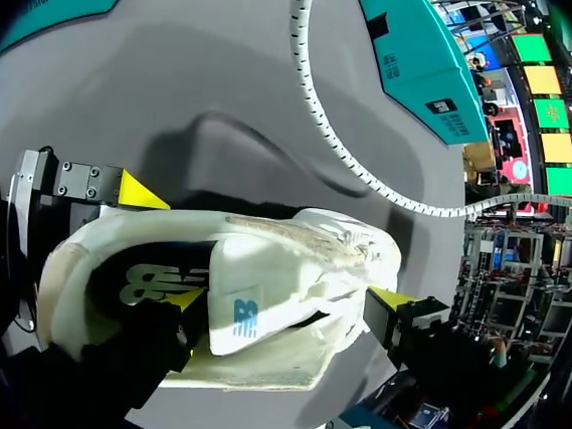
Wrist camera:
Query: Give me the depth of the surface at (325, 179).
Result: approximately 219 millimetres
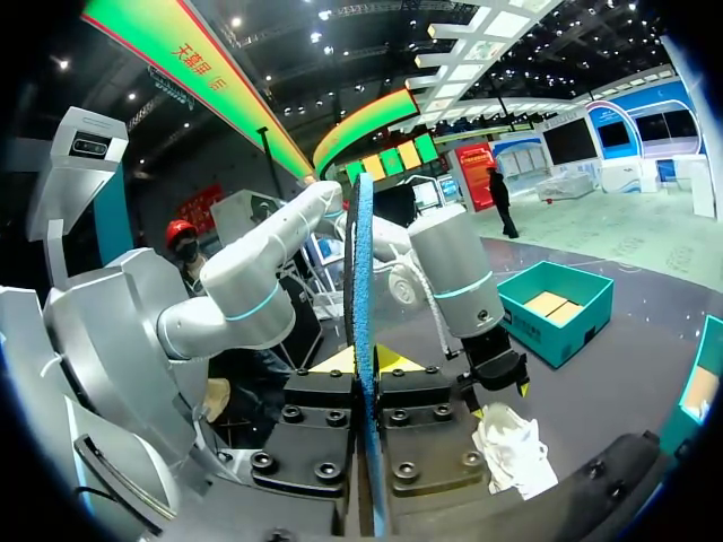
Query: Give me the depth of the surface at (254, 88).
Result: approximately 4284 millimetres
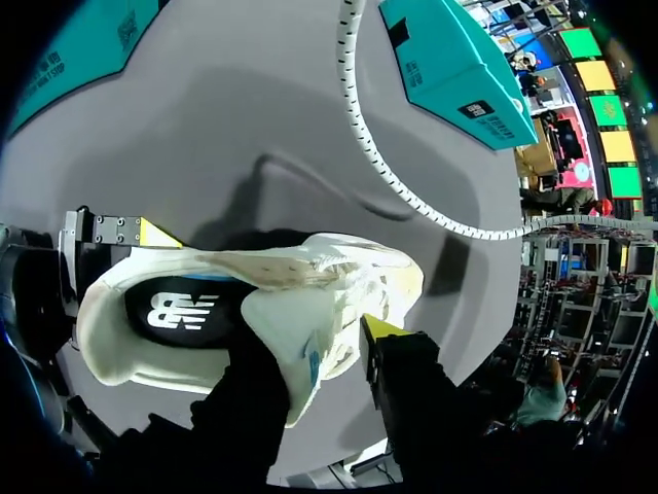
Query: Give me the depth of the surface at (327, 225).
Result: approximately 220 millimetres
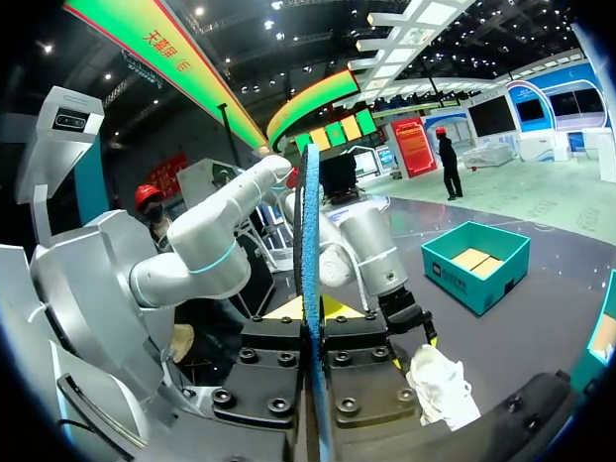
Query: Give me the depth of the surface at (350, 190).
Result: approximately 7341 millimetres
